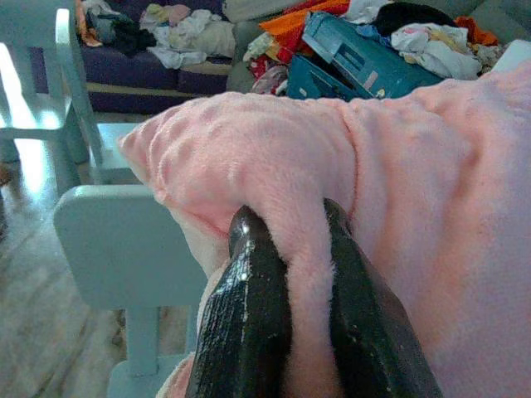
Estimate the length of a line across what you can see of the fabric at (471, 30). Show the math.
Actual size: about 11.7 cm
Endpoints: (457, 19), (491, 45)
Size in the image = sqrt((491 - 457)^2 + (45 - 19)^2) = 43 px
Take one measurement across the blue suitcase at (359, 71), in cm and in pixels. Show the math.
Actual size: about 13.8 cm
Endpoints: (349, 89), (377, 43)
Size in the image = sqrt((377 - 349)^2 + (89 - 43)^2) = 54 px
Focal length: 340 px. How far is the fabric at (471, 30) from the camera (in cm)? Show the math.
Depth = focal length * actual size / size in the image = 340 * 11.7 / 43 = 92.5 cm
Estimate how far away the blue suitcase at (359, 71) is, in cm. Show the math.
Depth = focal length * actual size / size in the image = 340 * 13.8 / 54 = 86.9 cm
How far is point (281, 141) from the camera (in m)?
0.09
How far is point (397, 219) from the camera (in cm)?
10.3
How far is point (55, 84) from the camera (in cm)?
116.5
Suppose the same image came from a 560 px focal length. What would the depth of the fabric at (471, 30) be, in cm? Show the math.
Depth = focal length * actual size / size in the image = 560 * 11.7 / 43 = 152.4 cm
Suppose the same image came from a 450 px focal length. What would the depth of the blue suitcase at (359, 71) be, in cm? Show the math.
Depth = focal length * actual size / size in the image = 450 * 13.8 / 54 = 115.0 cm
